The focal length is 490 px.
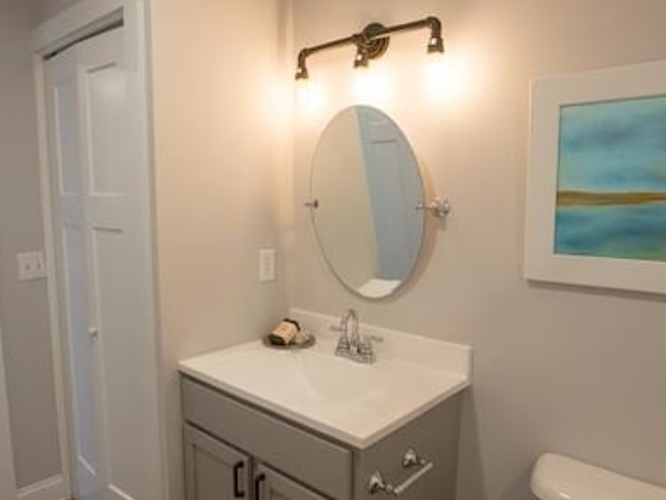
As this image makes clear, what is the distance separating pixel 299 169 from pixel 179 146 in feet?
1.80

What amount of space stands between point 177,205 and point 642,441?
60.4 inches

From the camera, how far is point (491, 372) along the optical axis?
1560mm

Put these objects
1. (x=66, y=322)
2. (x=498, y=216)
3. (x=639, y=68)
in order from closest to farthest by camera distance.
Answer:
(x=639, y=68) < (x=498, y=216) < (x=66, y=322)

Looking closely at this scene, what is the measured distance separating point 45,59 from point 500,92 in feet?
6.25

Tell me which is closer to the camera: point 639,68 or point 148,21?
point 639,68

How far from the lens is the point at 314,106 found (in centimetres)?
195

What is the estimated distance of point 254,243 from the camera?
6.34 feet

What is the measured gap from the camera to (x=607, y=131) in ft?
4.29

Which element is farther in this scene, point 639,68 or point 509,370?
point 509,370

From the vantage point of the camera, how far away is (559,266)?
1.40 m

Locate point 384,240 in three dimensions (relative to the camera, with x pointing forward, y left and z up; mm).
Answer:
(1777, -180, 31)

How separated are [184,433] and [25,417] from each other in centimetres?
99

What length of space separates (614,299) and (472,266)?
0.40 m

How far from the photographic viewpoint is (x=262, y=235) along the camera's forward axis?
196cm

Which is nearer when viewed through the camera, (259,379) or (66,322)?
(259,379)

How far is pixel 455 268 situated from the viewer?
162cm

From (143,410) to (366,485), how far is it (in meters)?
0.94

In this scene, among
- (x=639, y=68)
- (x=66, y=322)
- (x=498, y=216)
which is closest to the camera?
(x=639, y=68)

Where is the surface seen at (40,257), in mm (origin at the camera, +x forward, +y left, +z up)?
(2172, 1352, -39)

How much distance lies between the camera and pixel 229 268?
184 centimetres

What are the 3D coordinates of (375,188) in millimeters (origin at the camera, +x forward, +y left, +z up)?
(1790, -149, 220)

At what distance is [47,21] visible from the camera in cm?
200
